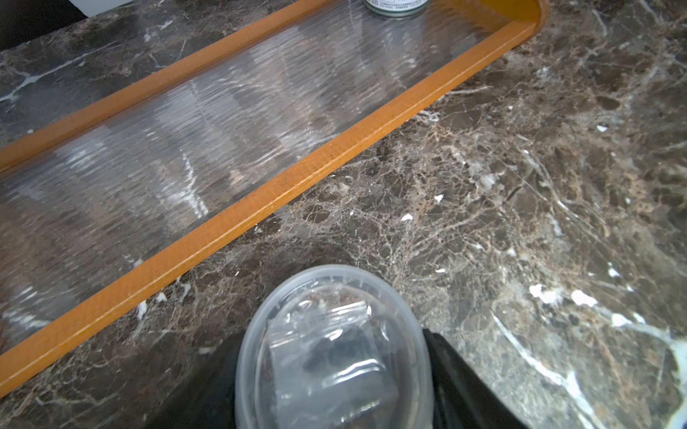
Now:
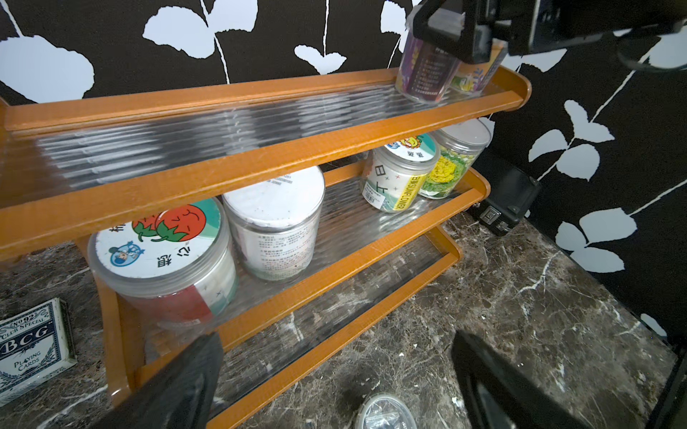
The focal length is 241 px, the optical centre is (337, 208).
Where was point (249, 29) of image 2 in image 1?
out of view
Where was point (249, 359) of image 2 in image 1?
[106, 256]
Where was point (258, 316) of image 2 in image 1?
out of view
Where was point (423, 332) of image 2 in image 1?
[458, 172]
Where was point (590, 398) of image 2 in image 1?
out of view
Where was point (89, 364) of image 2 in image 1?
out of view
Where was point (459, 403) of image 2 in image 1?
[549, 297]
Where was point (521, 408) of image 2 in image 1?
on the gripper
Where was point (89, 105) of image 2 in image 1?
out of view
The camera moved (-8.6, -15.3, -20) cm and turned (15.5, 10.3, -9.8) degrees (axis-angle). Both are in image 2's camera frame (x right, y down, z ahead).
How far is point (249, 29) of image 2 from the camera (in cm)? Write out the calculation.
Same point in image 1: out of view, so can't triangulate
Depth ≈ 40.0 cm
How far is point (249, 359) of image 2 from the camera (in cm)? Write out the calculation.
Same point in image 1: (106, 256)
Lens distortion: small, but non-square pixels can throw off triangulation
Depth ≈ 33.4 cm
